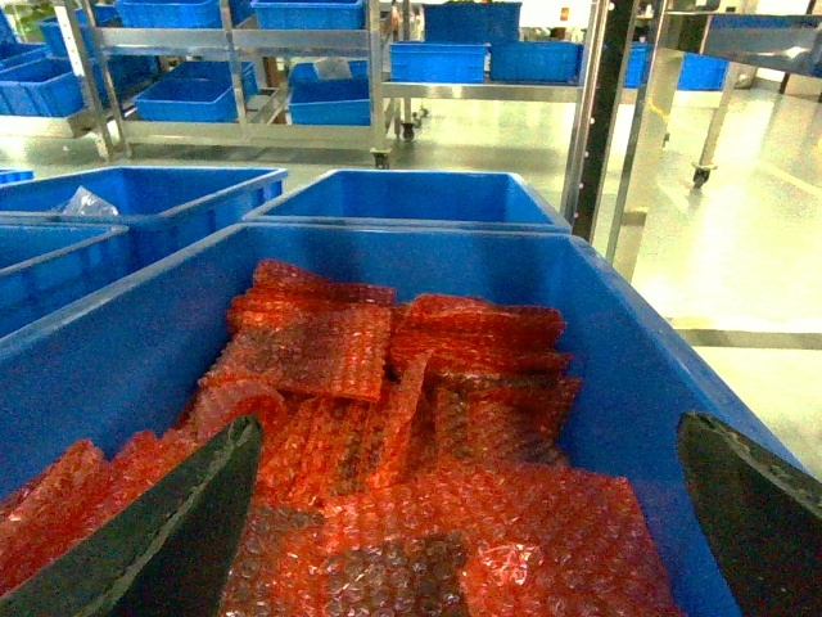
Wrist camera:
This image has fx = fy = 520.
1. The red bubble wrap at 321,354 closer than 14 centimeters to the fingertips?
a. No
b. Yes
a
